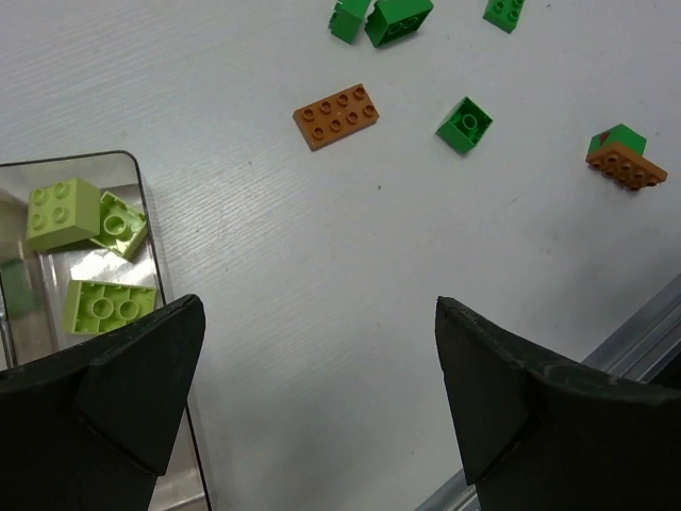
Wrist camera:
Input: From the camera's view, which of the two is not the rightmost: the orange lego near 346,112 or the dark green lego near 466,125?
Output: The orange lego
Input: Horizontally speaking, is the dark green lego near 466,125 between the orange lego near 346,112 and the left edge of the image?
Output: No
